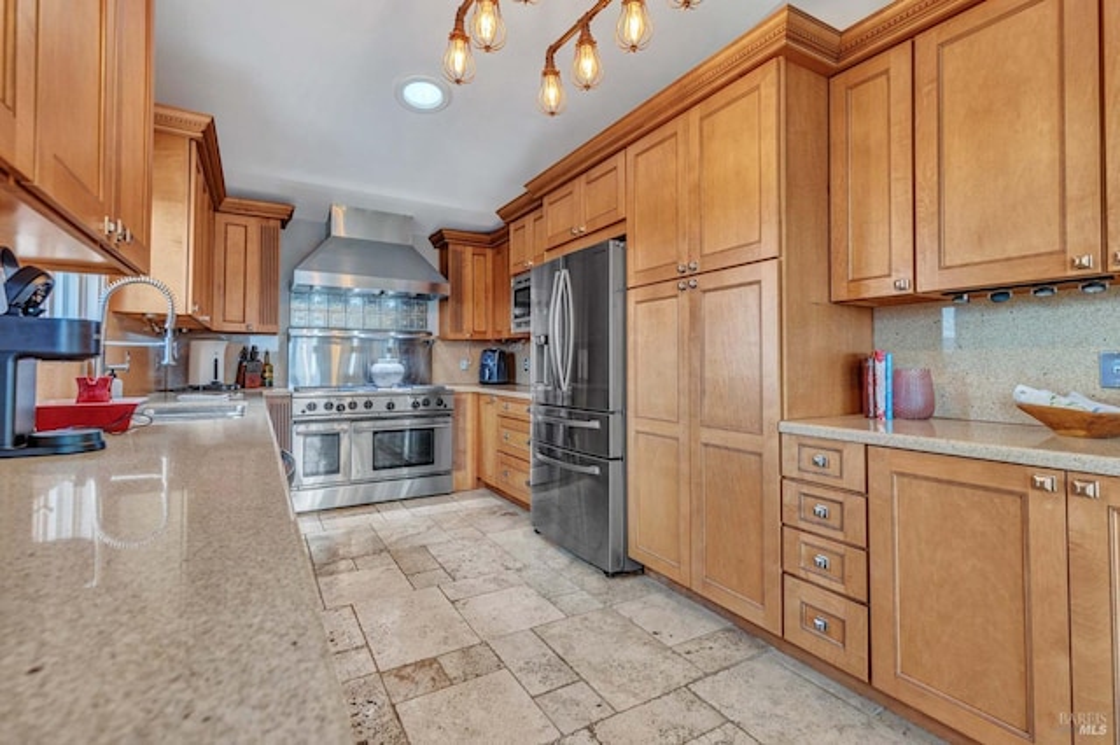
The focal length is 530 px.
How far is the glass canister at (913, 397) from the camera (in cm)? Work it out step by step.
Opposite edges: (913, 367), (913, 420)
Real size ≈ 20.2 cm
Size in the image = 420 − 367 = 53 px
Depth = focal length × real size ÷ size in the image = 530 × 20.2 ÷ 53 = 202.0 cm
